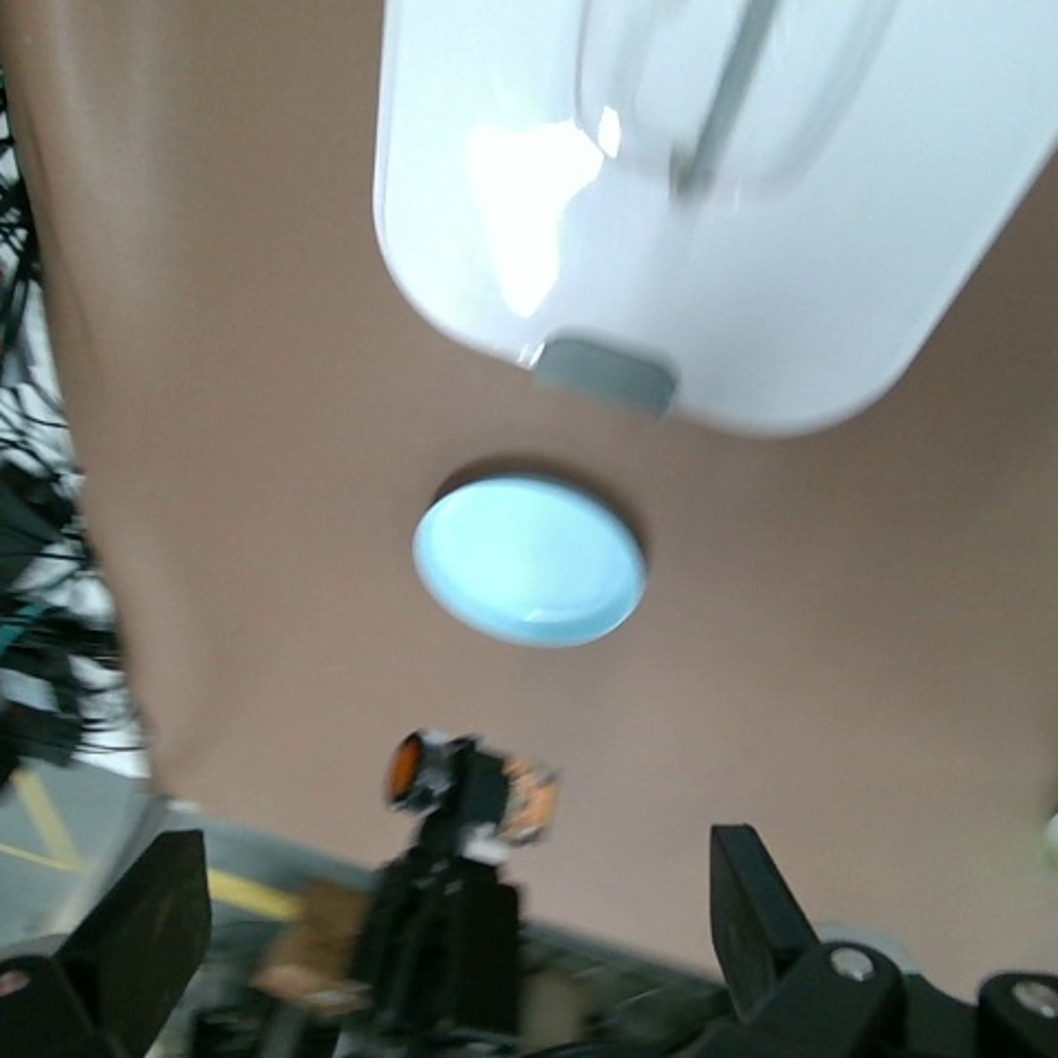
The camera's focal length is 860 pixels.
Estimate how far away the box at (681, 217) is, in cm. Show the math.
Real size ≈ 25.1 cm
Endpoints: (375, 217), (1008, 217)
Size in the image = 1008 − 375 = 633 px
Distance = focal length × real size / size in the image = 860 × 25.1 / 633 = 34.1 cm
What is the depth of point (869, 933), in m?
1.063
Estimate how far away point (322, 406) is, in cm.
65.9
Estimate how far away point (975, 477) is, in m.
0.570
